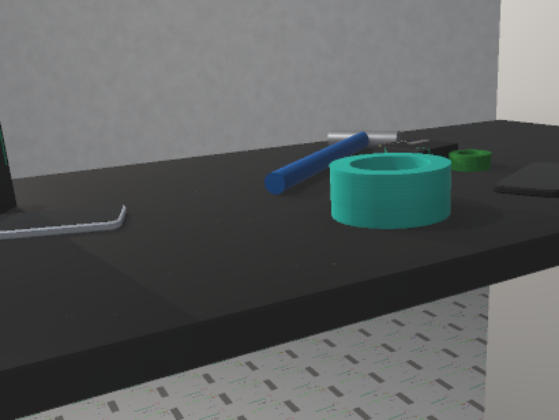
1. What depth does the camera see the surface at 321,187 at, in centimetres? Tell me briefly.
Close to 73.6 cm.
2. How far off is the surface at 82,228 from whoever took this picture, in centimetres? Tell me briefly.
60.2 cm, roughly.
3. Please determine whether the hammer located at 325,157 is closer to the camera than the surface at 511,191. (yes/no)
no
